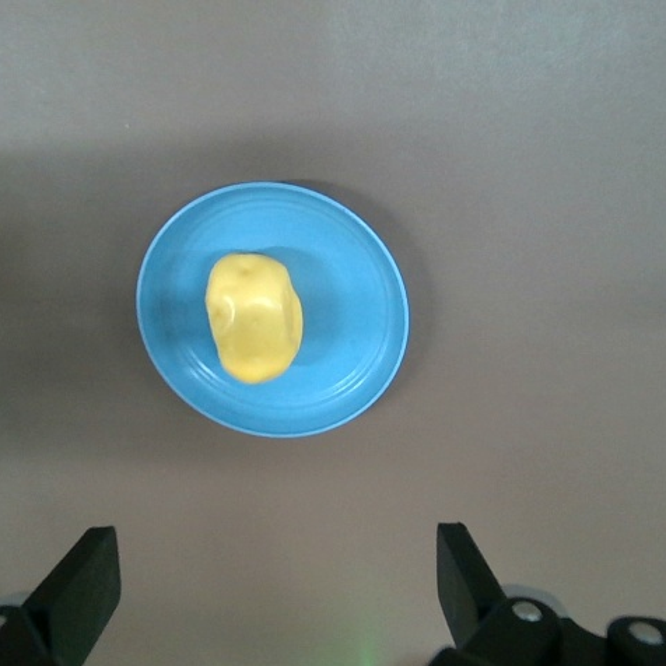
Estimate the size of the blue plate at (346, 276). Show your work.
True span: about 19.9 cm
Edge pixels: (176, 213), (368, 405)
Span in the image = sqrt((368 - 176)^2 + (405 - 213)^2) = 272 px
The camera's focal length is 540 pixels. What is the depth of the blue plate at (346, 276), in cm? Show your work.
Distance from the camera = focal length * true span / span in the image = 540 * 19.9 / 272 = 39.5 cm
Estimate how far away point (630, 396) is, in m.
0.412
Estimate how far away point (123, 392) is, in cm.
46.6
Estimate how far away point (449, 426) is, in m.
0.442
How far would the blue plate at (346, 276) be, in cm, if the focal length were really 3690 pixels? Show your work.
Distance from the camera = focal length * true span / span in the image = 3690 * 19.9 / 272 = 270.0 cm
